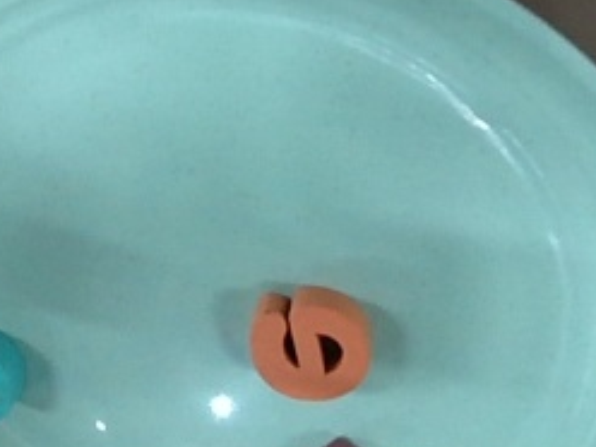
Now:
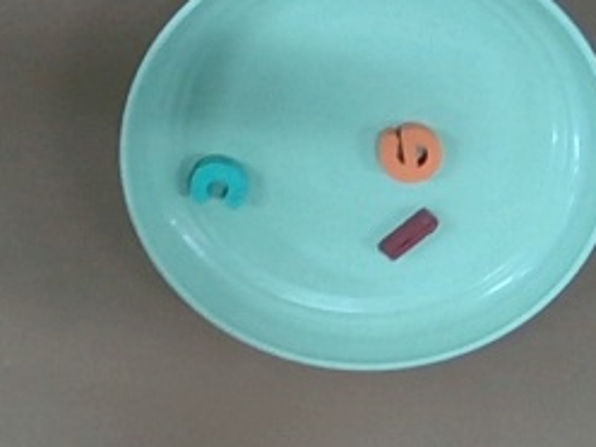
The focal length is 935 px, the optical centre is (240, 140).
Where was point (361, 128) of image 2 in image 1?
[221, 292]
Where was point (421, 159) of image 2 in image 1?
[331, 360]
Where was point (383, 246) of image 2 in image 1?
out of view
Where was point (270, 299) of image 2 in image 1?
out of view
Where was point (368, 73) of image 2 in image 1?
[233, 190]
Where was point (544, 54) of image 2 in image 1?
[579, 176]
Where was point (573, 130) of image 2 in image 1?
out of view
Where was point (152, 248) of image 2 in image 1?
out of view
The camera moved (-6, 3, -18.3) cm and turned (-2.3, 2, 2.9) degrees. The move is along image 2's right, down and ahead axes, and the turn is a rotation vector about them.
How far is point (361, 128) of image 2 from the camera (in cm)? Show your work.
In image 1: (221, 292)
Lens distortion: small
Corrected for the turn = (221, 292) rotated by (2.3, -2, -2.9) degrees = (195, 255)
Shift in x = 195 - 361 = -166 px
Pixels from centre = 195 - 240 = -45 px
Depth = (focal length * move right - pixels from centre * move ahead) / shift = (935 * (-6) - (-45) * (-18.3)) / (-166) = (-5610 - 823.5) / (-166) = -6433.5 / (-166) = 38.8 cm
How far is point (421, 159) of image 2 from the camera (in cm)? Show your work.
In image 1: (331, 360)
Lens distortion: small
Corrected for the turn = (331, 360) rotated by (2.3, -2, -2.9) degrees = (307, 316)
Shift in y = 316 - 159 = 157 px
Pixels from centre = 316 - 140 = 176 px
Depth = (focal length * move down - pixels from centre * move ahead) / shift = (935 * 3 - 176 * (-18.3)) / 157 = (2805 - (-3220.8)) / 157 = 6025.8 / 157 = 38.4 cm
